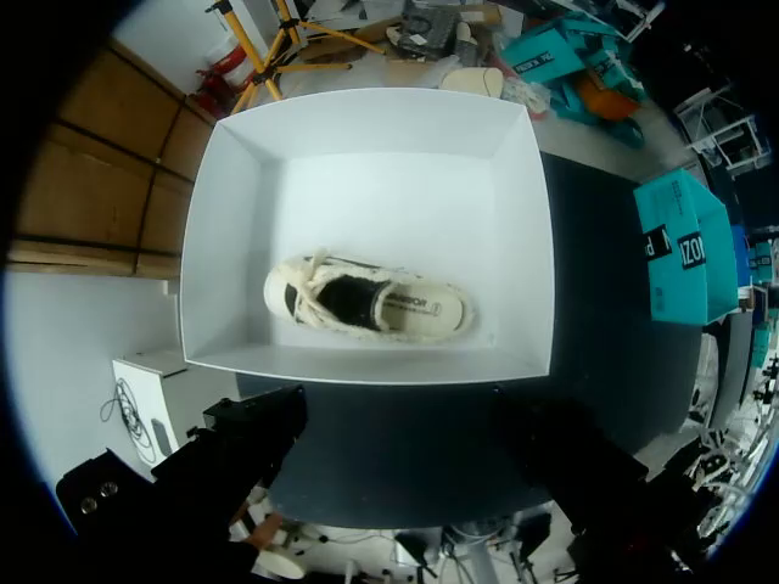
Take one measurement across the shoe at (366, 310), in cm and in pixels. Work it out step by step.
True size ≈ 7.6 cm
Endpoints: (359, 338), (377, 267)
Size in pixels = sqrt((377 - 359)^2 + (338 - 267)^2) = 73 px
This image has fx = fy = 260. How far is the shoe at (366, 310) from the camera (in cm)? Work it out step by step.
Distance from the camera = focal length * true size / size in pixels = 260 * 7.6 / 73 = 27.1 cm
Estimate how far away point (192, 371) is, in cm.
104.1
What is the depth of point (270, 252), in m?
0.344
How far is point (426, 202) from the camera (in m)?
0.343
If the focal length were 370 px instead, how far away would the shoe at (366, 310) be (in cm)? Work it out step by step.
Distance from the camera = focal length * true size / size in pixels = 370 * 7.6 / 73 = 38.5 cm
